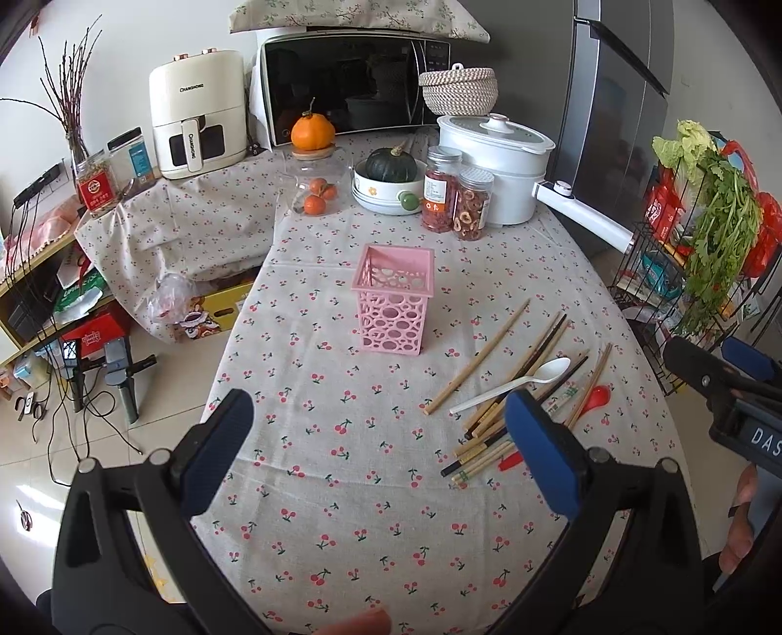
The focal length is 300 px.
Input: From the camera's point of view, is the squash seen at (386,164) or the pink perforated utensil holder seen at (395,279) farther away?
Output: I'd go with the squash.
Input: If I'm looking through this camera, how far away is the light wooden chopstick seen at (492,342)? No need to be exact.
Output: About 14 in.
Input: What is the length of the pink perforated utensil holder seen at (395,279) at its widest or tallest, whichever is longer? No need to be exact.
Output: close to 5 in
Input: Distance of the squash seen at (386,164) relative to the light wooden chopstick seen at (492,342)? No need to be exact.
Output: Looks like 15 in.
Input: Determine whether the pink perforated utensil holder seen at (395,279) is narrower than 2 in. Write 1 for yes and 0 for no.
Output: 0
